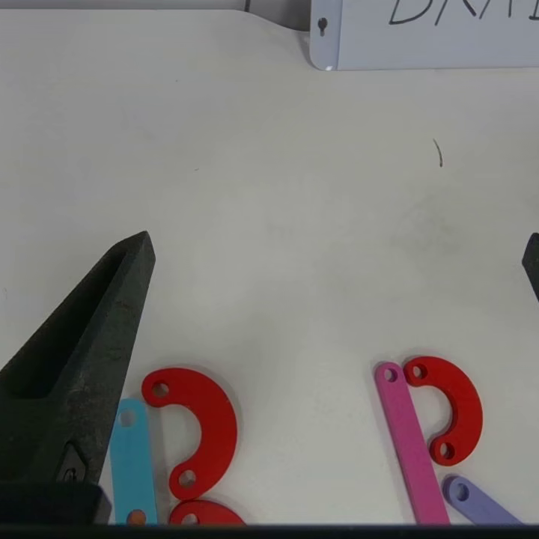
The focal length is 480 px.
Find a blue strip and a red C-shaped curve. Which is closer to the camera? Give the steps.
Blue strip: at (132, 470), depth ≈ 24.8 cm
Red C-shaped curve: at (175, 386), depth ≈ 27.3 cm
Comparison: 24.8 < 27.3
Answer: blue strip
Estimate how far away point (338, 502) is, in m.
0.277
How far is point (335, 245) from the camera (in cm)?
34.1
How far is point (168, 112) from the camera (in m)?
0.353
